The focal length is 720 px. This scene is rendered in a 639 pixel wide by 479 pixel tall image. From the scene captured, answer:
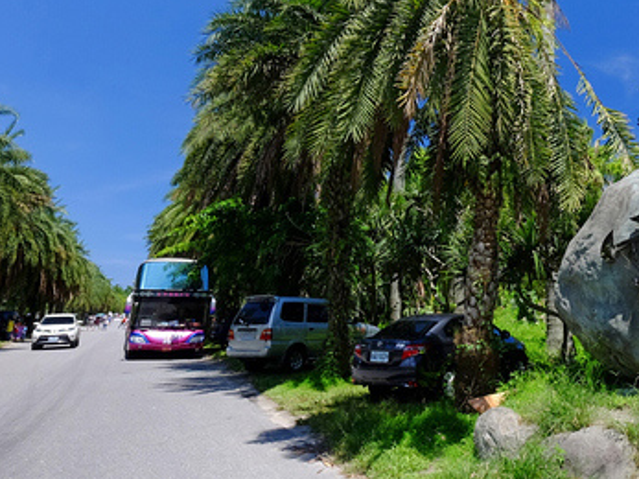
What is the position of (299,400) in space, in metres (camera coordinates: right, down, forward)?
(-0.28, 3.00, 14.52)

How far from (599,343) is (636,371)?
1.78 ft

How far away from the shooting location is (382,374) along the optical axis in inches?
492

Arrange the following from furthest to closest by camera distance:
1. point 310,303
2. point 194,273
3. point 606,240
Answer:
point 194,273 > point 310,303 > point 606,240

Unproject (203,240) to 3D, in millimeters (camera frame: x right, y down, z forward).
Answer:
(-3612, -75, 24785)

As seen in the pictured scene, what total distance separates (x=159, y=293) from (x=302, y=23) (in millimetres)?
14342

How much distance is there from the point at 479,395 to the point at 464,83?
14.3 ft

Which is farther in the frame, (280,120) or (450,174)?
(280,120)

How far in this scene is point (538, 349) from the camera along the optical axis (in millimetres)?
20107

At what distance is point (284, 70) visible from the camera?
18.5 m

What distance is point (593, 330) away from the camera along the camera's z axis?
8.69 m

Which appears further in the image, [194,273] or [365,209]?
[194,273]

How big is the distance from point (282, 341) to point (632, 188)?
42.0ft

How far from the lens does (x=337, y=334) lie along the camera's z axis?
55.8 ft

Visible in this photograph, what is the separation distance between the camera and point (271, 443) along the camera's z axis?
36.4 feet

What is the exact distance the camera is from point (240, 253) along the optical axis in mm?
22973

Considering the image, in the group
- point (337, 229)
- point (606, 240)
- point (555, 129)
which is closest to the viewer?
point (606, 240)

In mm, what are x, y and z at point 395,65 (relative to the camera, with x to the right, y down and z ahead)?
(1083, -2521, 10196)

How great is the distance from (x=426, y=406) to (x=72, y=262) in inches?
2235

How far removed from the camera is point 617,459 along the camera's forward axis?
6.26 m

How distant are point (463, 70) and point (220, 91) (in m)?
12.4

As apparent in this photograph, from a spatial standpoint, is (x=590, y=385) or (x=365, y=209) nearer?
(x=590, y=385)

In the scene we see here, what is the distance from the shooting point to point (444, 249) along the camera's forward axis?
18.3 metres
